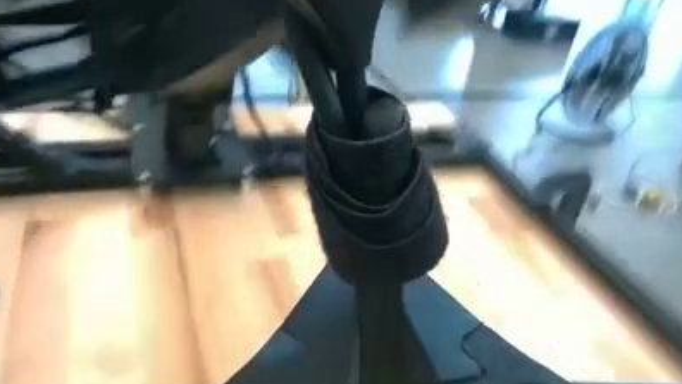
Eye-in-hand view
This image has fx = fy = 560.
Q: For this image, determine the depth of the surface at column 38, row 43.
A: About 14.4 cm
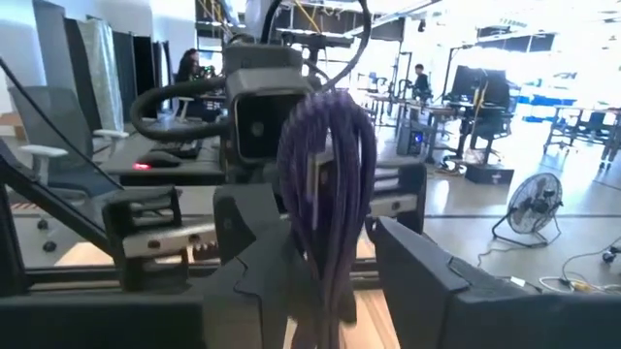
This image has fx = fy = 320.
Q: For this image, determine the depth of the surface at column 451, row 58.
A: About 494.0 cm
